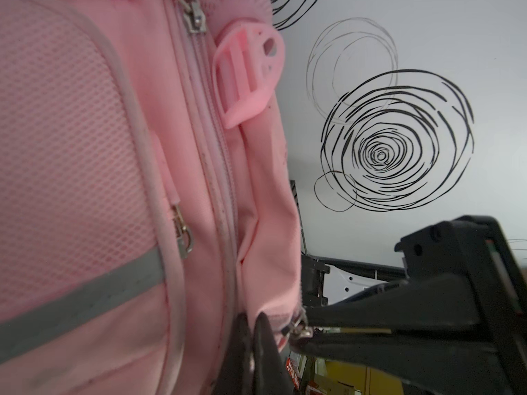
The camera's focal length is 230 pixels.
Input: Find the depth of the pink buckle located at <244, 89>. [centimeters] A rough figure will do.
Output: 9 cm
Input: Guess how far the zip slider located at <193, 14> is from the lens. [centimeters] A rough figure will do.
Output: 9 cm
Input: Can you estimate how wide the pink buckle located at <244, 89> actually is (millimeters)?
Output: 28 mm
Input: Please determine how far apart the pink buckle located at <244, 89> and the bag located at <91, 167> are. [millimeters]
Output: 59 mm
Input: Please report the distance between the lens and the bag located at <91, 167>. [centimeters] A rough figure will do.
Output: 7 cm
